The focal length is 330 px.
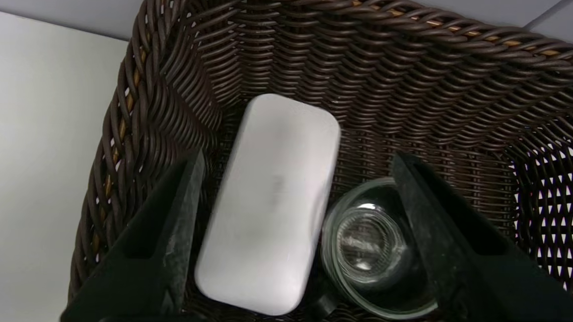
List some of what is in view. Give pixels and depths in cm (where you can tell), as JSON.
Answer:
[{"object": "white case", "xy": [273, 204], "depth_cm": 19.7}, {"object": "glass bowl", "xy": [378, 249]}]

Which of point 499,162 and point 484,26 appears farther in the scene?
point 499,162

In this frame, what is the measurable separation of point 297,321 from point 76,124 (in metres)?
0.21

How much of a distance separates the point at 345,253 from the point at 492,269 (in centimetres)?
15.3

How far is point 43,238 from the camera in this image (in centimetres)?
21.0

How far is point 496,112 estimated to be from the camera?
0.21 m

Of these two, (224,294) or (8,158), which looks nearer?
(224,294)

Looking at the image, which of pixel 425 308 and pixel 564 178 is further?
pixel 564 178

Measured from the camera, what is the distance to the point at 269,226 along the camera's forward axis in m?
0.19

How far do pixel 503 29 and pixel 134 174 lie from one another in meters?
0.19

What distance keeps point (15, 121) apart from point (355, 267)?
262mm

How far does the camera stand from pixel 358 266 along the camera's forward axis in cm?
22.1

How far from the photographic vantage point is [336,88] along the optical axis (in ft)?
0.71

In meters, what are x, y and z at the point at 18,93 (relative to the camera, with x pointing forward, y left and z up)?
(0.229, 0.197, 0.050)

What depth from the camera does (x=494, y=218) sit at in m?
0.25

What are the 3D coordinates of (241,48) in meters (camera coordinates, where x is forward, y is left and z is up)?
(0.191, 0.026, 0.066)

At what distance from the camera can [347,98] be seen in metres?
0.22

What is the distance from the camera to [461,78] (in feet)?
0.62
